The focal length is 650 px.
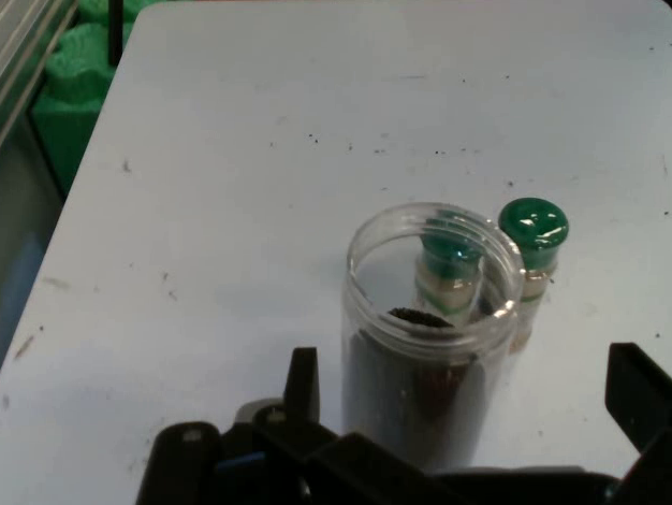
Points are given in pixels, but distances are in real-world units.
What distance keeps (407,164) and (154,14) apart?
36.9 centimetres

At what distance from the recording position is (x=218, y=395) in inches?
15.57

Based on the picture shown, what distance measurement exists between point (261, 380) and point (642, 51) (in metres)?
0.526

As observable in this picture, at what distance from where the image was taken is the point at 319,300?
446 millimetres

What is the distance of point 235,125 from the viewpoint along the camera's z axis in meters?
0.586

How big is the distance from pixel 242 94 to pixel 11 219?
0.392 meters

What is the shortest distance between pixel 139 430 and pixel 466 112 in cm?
39.3

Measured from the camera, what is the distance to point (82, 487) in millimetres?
358

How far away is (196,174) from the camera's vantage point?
53.8 centimetres

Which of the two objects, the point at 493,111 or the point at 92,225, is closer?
the point at 92,225

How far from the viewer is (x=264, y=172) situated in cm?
54.0

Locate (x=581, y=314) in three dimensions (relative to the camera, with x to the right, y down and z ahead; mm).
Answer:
(164, 41, 436)

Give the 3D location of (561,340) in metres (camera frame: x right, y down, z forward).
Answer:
(0.146, 0.057, 0.422)

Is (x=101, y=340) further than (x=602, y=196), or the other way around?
(x=602, y=196)

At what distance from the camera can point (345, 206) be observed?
0.511 meters

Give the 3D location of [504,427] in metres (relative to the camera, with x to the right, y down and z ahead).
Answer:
(0.098, 0.102, 0.379)

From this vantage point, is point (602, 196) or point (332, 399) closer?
point (332, 399)

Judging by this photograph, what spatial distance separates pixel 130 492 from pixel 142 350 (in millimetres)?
94

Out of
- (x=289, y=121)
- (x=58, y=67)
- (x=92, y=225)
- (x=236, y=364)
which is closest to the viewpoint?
(x=236, y=364)

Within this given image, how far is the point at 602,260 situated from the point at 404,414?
27.1 cm

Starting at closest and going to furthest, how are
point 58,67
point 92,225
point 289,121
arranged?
point 92,225
point 289,121
point 58,67

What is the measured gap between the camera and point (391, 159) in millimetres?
551

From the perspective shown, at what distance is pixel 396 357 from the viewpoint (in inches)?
9.41
